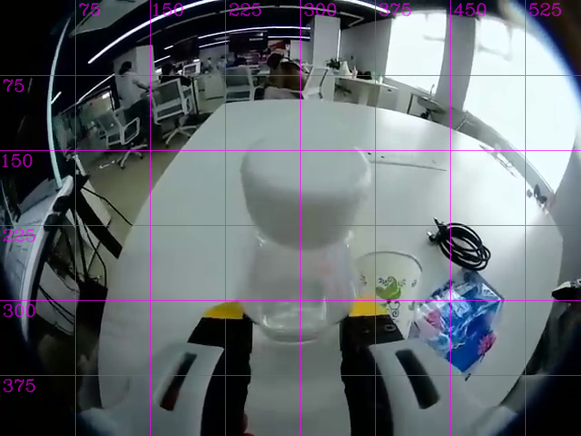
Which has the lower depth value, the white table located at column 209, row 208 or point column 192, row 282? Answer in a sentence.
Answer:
It looks like point column 192, row 282 is nearer.
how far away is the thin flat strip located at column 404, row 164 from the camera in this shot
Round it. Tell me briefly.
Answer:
Around 16 inches.
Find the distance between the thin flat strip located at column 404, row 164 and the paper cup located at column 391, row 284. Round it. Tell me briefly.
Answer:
14 inches or so.
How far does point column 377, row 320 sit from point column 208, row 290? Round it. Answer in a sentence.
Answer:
That's roughly 7 inches.
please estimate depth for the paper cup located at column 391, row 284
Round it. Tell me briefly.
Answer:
5 inches from the camera.
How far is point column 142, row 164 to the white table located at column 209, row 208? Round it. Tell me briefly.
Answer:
About 101 inches, straight-line.
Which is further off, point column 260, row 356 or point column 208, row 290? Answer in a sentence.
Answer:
That's point column 208, row 290.
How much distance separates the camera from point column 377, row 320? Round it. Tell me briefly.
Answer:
3 inches from the camera.
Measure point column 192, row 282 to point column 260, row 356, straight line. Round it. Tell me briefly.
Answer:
Best guess: 4 inches.
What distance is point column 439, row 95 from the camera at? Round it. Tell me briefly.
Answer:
Estimated at 74 inches.
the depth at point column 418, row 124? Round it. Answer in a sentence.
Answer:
Its depth is about 29 inches.
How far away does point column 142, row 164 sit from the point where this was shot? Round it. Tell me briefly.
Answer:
Approximately 73 inches.
